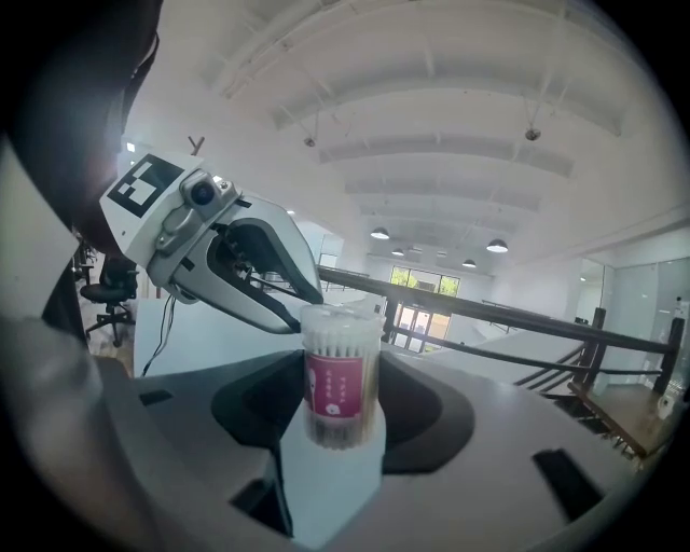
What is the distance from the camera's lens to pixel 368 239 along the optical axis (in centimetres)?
697.9

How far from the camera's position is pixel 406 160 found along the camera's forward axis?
305.4 centimetres

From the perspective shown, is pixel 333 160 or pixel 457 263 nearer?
pixel 333 160

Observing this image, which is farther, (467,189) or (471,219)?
(471,219)

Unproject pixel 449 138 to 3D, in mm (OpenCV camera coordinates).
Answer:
(1881, -2447, 2155)

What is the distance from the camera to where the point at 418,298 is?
761mm

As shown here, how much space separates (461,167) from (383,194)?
90.77 inches

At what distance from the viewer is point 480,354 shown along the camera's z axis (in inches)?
24.48

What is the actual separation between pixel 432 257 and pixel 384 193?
3.201m

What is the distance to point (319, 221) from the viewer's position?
4713 millimetres

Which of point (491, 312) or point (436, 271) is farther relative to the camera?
point (436, 271)

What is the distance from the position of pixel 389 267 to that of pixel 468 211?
3722mm

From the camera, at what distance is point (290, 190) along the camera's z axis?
3527mm

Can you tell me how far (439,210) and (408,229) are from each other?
151.0 centimetres

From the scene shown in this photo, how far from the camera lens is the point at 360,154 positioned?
3172mm

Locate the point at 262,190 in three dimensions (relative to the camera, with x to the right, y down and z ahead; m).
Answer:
(-1.756, -1.753, 3.020)

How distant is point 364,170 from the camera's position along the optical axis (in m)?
3.860

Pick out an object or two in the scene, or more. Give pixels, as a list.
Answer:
- clear cotton swab container (342, 372)
